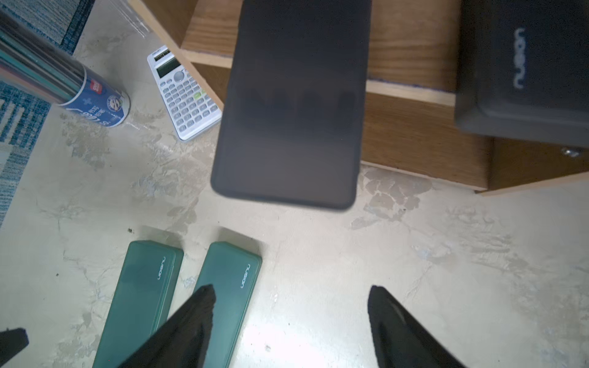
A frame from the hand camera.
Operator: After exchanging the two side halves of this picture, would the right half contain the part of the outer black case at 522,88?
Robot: No
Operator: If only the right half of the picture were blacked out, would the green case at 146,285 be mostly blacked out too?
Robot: No
